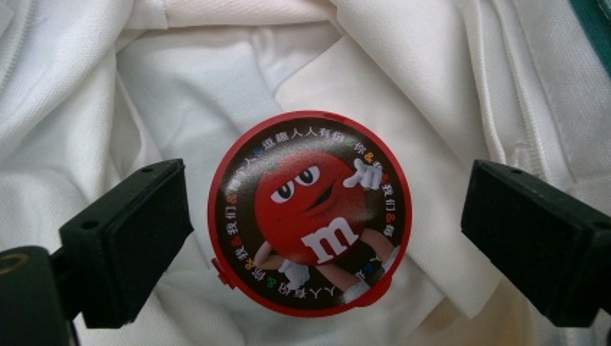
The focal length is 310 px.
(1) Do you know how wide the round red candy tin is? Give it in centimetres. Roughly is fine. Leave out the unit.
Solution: 6
